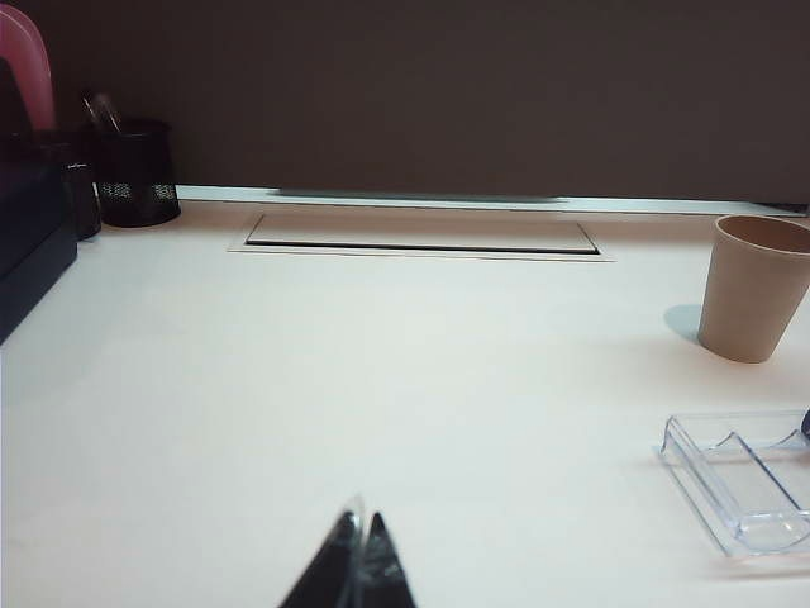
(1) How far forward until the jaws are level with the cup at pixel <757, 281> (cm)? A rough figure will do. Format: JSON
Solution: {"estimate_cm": 28}
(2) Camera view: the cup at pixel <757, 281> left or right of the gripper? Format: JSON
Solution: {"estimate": "right"}
